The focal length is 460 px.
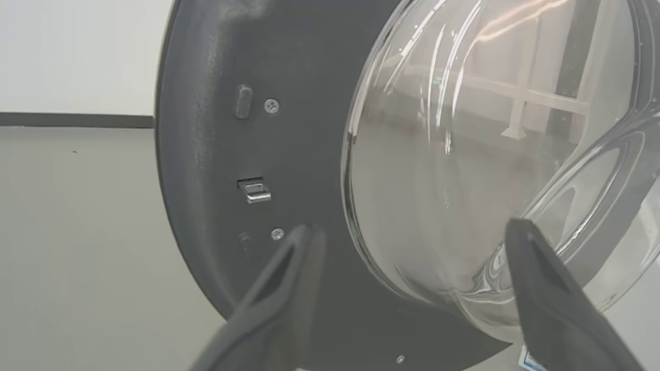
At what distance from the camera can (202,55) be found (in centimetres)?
22.6

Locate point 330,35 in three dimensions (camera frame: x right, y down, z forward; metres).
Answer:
(0.001, -0.077, 0.239)

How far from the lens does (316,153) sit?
0.262 m

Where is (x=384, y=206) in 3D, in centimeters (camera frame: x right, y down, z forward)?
(3.5, 1.3, 27.8)

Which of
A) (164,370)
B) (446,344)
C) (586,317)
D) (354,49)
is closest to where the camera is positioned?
(586,317)

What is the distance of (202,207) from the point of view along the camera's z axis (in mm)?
251

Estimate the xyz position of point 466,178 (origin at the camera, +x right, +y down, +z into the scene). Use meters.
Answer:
(0.083, -0.004, 0.268)

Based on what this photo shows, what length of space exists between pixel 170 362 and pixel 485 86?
0.646m

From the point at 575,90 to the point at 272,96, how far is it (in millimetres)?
196

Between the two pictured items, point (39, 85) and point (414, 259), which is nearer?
point (414, 259)

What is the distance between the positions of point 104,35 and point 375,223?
1549mm

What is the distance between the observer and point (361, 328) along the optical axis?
0.332 meters

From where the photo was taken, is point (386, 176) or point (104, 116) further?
point (104, 116)

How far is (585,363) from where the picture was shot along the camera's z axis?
6.1 centimetres

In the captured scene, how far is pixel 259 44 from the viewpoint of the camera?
229 millimetres

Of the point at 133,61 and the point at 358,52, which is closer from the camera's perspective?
the point at 358,52

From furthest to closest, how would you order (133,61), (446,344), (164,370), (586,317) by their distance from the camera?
(133,61), (164,370), (446,344), (586,317)

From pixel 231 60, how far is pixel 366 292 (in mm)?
178

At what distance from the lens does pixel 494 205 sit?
0.918 ft

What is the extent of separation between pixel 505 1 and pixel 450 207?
0.124 m

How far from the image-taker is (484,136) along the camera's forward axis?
0.863 feet

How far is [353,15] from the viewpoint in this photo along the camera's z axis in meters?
0.239

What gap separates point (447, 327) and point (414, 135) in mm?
199
